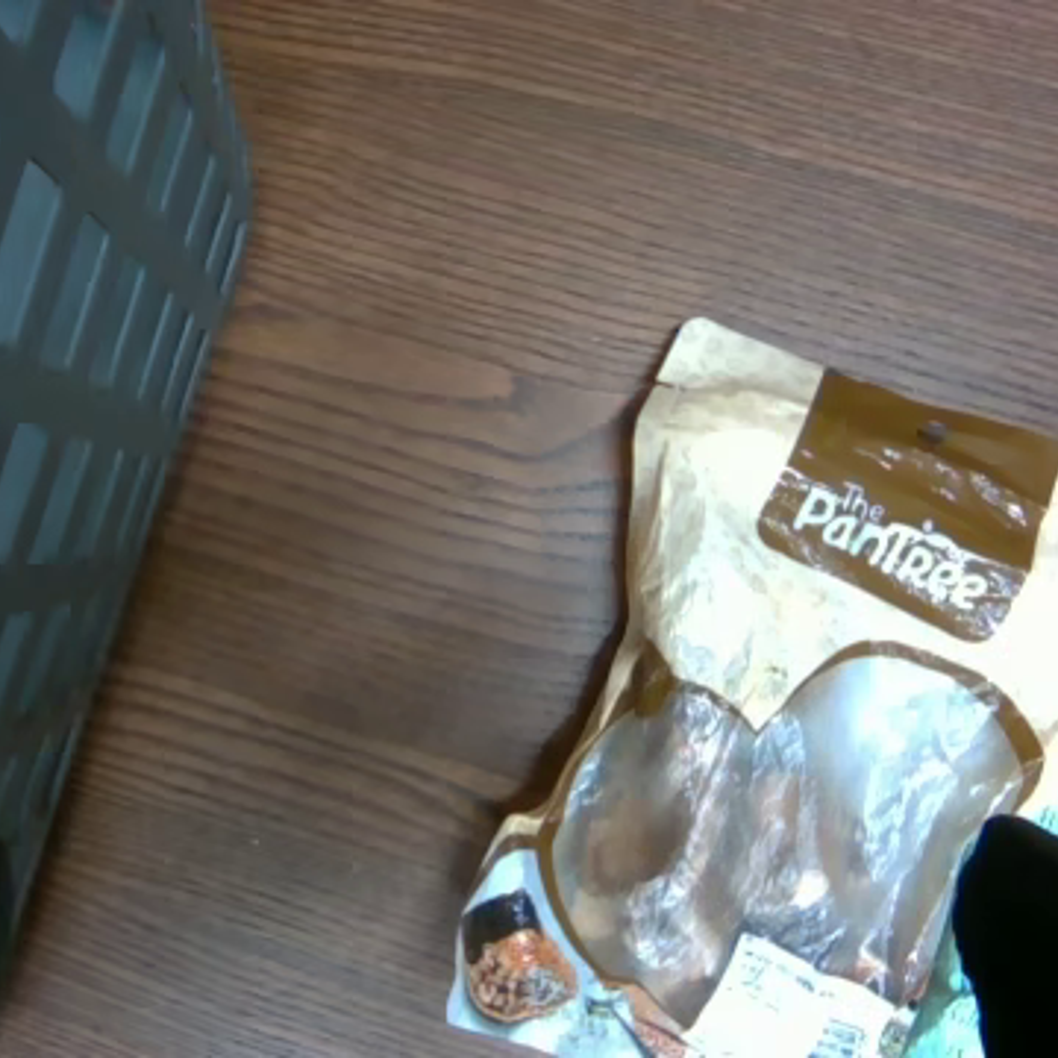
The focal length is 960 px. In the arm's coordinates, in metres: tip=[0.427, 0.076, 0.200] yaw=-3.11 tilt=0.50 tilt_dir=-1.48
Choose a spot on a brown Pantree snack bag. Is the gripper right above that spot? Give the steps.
Brown Pantree snack bag: pixel (921, 577)
Going straight down, the gripper lands at: (466, 669)
Error right in the image ≈ 0.125 m
Error up in the image ≈ 0.030 m
Image right, in the arm's axes = (cos(yaw), sin(yaw)) = (cos(-3.11), sin(-3.11)) = (-1.000, -0.032)
Image up, in the arm's axes = (-sin(yaw), cos(yaw)) = (0.032, -1.000)
Move = error right · image right + error up · image up = 0.125 · (-1.000, -0.032) + 0.030 · (0.032, -1.000) = (-0.124, -0.034) m
Goal = tip + move = (0.427, 0.076) + (-0.124, -0.034) = (0.303, 0.042) m
Distance to move = √((-0.124)² + (-0.034)²) = 0.129 m
Lined up (within 0.02 m)? 0.129 ≥ 0.02, so no
